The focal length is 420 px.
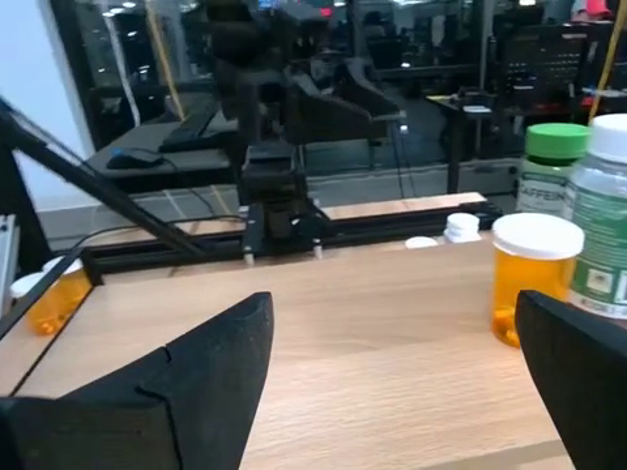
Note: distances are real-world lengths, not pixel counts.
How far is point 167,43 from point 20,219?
308.6 cm

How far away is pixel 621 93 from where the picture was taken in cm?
216.9

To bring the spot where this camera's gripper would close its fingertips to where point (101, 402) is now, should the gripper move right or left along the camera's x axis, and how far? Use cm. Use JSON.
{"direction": "left", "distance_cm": 5.0}

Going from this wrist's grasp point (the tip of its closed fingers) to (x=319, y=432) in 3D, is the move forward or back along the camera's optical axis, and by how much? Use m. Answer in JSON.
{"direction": "forward", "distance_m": 0.089}

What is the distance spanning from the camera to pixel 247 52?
45.0 centimetres

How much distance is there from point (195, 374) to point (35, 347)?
0.251 metres

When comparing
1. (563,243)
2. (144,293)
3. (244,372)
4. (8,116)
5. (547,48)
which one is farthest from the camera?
(547,48)

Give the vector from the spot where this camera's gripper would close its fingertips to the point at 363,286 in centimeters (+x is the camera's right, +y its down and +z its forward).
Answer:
(1.4, 1.8, 19.7)

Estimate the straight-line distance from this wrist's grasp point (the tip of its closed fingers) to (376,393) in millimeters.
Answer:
123

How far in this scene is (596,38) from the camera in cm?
200.6

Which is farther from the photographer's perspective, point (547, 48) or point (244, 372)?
point (547, 48)

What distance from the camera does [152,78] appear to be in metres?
3.381

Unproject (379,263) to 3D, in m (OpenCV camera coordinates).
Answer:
(0.053, 0.022, 0.333)

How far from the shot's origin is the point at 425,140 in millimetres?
3441

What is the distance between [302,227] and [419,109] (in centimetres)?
298.8

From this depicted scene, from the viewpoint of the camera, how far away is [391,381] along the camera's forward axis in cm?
21.9

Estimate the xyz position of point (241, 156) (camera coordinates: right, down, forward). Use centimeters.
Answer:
(-16.1, -17.9, 99.0)

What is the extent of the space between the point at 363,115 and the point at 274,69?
120 mm

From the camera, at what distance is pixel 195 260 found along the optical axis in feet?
2.243

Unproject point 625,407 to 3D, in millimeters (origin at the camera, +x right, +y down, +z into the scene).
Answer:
(51, 28, 63)

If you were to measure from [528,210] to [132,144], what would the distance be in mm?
1098

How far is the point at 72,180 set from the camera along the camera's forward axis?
0.630 meters

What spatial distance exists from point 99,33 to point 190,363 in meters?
3.816

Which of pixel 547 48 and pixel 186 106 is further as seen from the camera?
pixel 186 106

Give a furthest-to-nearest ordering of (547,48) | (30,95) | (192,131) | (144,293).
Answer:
(30,95) → (547,48) → (192,131) → (144,293)

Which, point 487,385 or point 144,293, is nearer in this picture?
point 487,385

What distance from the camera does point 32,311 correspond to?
266mm
